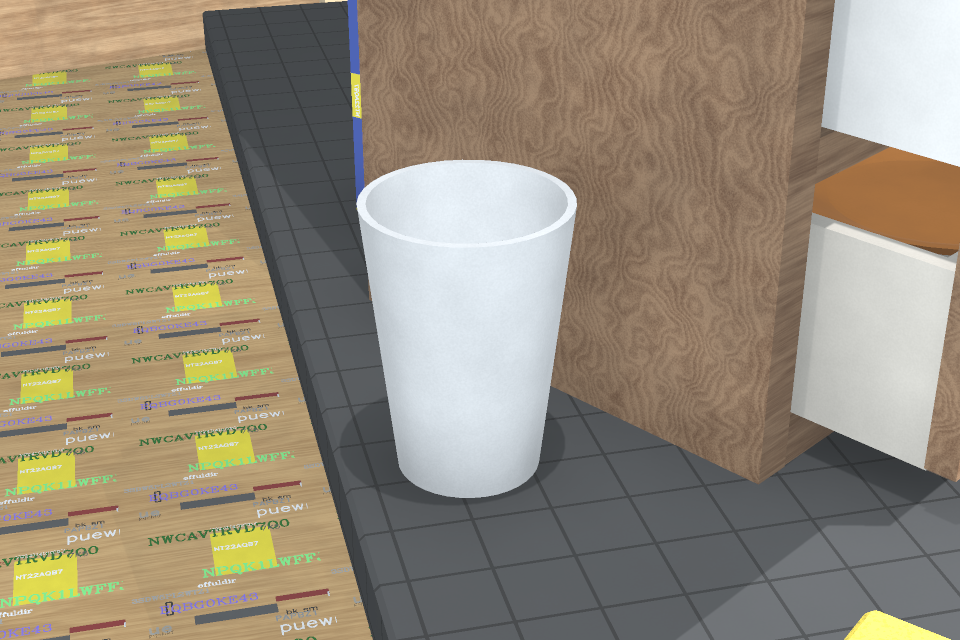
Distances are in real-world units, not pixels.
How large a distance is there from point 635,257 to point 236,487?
1.54 metres

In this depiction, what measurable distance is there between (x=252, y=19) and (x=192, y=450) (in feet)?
3.78

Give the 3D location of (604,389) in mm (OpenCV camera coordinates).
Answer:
(47, 27, 582)

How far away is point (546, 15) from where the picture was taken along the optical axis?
538 mm

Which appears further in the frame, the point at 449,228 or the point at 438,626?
the point at 449,228

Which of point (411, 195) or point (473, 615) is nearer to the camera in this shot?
point (473, 615)

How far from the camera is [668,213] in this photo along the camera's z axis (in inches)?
20.82

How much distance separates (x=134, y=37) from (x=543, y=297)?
326.0 cm

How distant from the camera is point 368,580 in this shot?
50.4cm

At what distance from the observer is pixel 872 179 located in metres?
0.73

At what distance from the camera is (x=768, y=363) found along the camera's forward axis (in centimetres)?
52.0

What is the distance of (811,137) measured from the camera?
19.26 inches

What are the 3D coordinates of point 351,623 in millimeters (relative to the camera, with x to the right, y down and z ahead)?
(-149, 352, 1773)

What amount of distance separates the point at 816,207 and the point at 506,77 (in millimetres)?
188

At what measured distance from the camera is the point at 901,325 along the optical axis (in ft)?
1.67

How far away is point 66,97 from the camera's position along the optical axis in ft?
11.07

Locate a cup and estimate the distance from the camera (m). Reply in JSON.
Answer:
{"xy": [467, 315], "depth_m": 0.492}

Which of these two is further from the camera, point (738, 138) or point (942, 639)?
point (738, 138)
